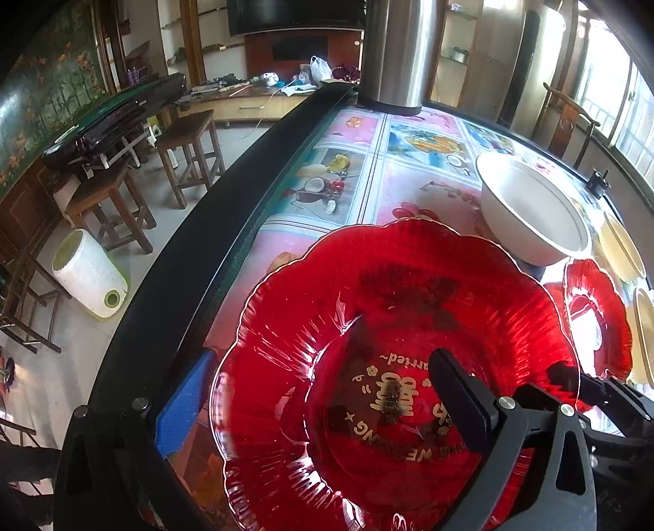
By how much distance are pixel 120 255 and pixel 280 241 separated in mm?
1445

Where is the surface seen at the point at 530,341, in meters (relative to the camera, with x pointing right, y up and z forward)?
(0.141, -0.044, 0.125)

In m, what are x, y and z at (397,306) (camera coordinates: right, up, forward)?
(0.048, -0.020, 0.159)

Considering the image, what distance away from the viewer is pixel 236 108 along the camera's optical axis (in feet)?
5.629

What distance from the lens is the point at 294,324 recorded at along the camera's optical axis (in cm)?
13.6

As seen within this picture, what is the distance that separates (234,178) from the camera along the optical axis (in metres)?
0.235

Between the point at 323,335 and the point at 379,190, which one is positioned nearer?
the point at 323,335

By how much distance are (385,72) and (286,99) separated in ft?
5.601

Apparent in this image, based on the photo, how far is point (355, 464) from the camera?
0.106m

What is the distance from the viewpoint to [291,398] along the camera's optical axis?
122 millimetres

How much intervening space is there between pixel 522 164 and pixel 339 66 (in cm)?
215.3

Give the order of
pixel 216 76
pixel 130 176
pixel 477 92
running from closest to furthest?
1. pixel 130 176
2. pixel 477 92
3. pixel 216 76

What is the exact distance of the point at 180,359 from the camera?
5.24 inches

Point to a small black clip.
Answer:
[596, 184]

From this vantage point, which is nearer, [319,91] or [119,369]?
[119,369]

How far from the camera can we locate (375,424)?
119 millimetres

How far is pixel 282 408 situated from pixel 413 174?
256 millimetres

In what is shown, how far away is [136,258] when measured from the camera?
3.525 ft
